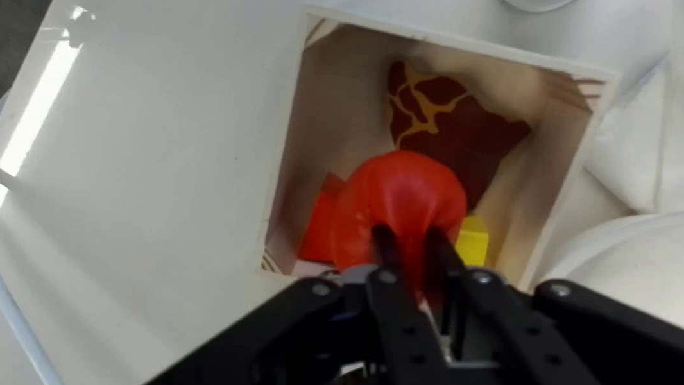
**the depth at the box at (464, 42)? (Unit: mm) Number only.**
198

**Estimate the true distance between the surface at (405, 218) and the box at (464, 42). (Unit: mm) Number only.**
83

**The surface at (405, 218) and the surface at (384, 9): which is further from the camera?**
surface at (384, 9)

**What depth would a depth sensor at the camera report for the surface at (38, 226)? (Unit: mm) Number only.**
318

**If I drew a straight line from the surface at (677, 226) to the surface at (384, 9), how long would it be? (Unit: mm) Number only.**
190

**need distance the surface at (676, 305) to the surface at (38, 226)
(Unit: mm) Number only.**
410

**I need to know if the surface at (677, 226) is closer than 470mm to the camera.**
yes

